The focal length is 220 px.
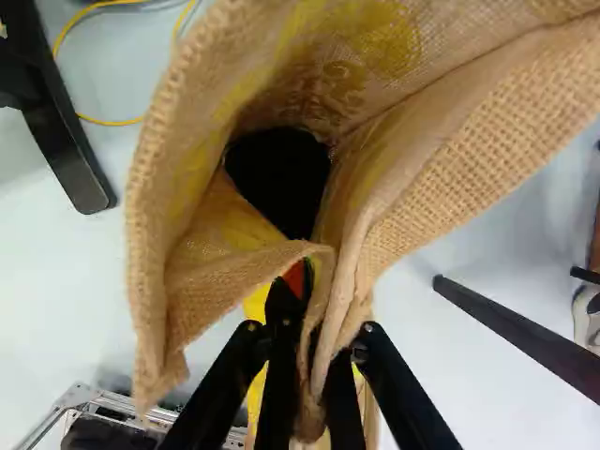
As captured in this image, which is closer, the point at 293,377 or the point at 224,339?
the point at 293,377

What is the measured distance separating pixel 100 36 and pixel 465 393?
1.23 meters

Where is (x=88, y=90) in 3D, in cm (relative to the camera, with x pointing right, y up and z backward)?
(-41.6, 27.2, -41.1)

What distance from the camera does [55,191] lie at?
1.434 ft

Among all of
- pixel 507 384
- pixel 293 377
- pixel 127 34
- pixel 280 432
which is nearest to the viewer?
pixel 280 432

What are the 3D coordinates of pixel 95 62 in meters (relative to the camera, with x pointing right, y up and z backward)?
(-0.398, 0.321, -0.403)

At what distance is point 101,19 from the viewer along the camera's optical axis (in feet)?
1.28

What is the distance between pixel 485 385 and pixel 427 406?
853mm

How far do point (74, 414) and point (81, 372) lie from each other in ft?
0.42

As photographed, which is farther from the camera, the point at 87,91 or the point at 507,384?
the point at 507,384

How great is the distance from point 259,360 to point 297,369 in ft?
0.10

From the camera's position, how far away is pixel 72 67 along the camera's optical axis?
15.76 inches

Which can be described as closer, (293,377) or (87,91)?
(293,377)

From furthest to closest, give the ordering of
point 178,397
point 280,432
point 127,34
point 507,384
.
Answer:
1. point 507,384
2. point 178,397
3. point 127,34
4. point 280,432

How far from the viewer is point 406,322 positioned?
23.14 inches

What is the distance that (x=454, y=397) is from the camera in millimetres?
659

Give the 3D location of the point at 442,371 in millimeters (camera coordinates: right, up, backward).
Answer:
(385, -395, -634)

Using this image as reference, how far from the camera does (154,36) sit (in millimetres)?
406

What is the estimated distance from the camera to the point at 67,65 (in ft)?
1.31

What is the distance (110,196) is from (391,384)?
0.55 meters

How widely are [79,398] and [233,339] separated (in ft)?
1.96

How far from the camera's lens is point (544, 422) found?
738 millimetres

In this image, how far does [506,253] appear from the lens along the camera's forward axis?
581 mm
